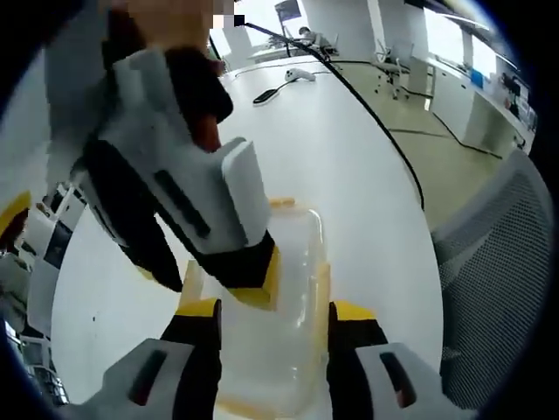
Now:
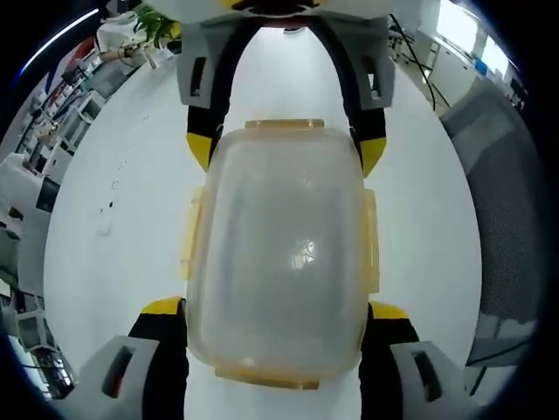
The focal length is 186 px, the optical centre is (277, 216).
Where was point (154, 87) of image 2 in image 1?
hidden
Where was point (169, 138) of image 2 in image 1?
[125, 277]
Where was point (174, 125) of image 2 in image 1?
[128, 261]
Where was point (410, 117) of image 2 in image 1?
[374, 264]
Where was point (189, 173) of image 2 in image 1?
[135, 326]
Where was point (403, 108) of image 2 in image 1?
[367, 244]
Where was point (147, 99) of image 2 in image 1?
hidden
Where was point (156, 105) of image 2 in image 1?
hidden
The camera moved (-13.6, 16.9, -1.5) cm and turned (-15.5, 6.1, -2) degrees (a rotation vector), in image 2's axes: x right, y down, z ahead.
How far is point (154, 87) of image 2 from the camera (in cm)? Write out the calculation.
Same point in image 1: hidden, so can't triangulate
Depth ≈ 36.5 cm
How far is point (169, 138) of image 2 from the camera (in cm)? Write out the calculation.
Same point in image 1: (125, 277)
Lens distortion: too large to triangulate
Depth ≈ 25.1 cm
